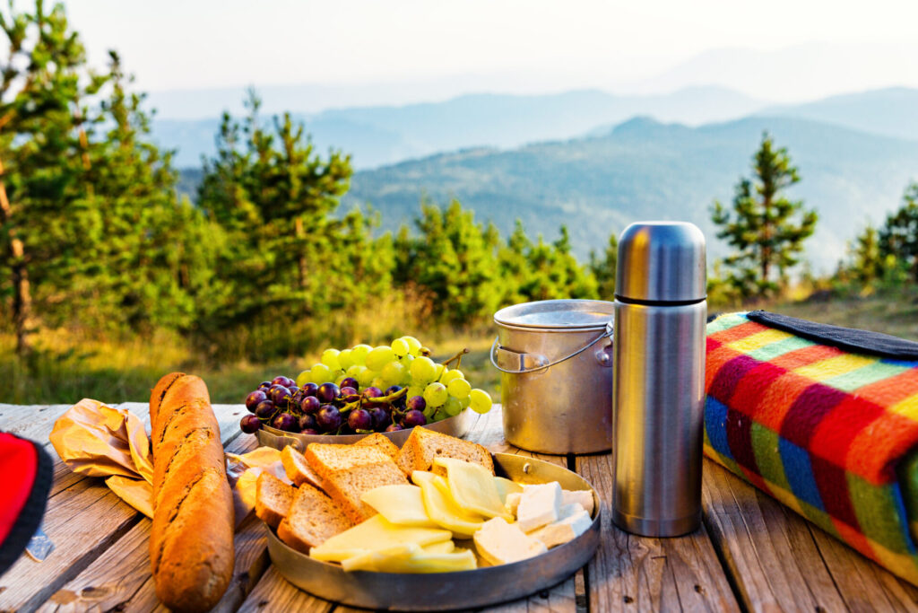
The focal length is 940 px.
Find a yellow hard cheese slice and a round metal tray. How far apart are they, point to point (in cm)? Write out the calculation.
Yellow hard cheese slice: at (376, 538), depth ≈ 62.2 cm
Round metal tray: at (349, 438), depth ≈ 82.0 cm
Gap across the image ≈ 5.6 cm
Depth gap = 82.0 - 62.2 = 19.8 cm
Straight-line distance = √(gap across the image² + depth gap²) = √(5.6² + 19.8²) = 20.6 cm
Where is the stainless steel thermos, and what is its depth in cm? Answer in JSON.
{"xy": [659, 379], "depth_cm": 65.6}
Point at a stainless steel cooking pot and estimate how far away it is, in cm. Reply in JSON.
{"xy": [556, 375], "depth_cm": 81.4}
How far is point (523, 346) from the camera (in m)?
0.825
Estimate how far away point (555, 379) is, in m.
0.815
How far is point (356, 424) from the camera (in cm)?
82.7
